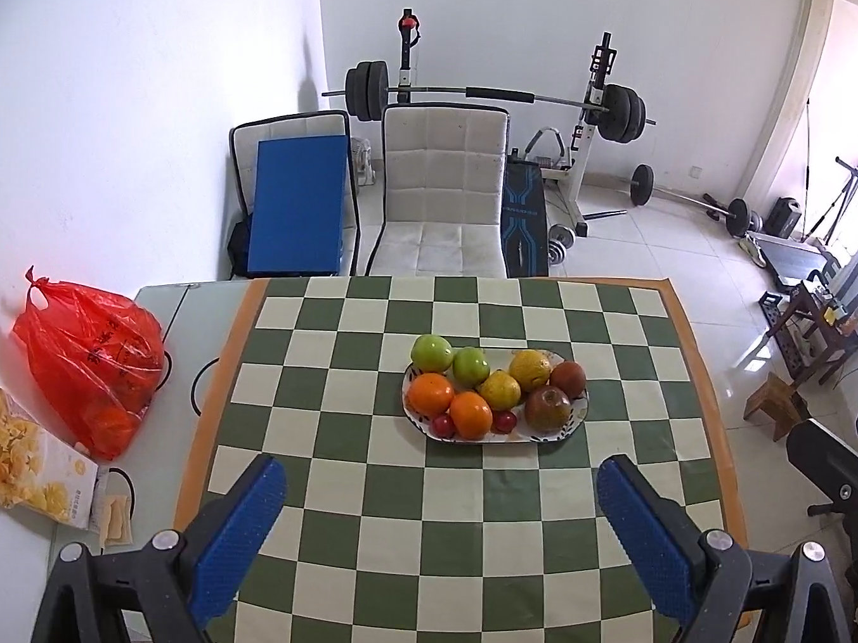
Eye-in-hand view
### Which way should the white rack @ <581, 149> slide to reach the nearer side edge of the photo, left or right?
right

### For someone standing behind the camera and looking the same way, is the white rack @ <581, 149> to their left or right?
right

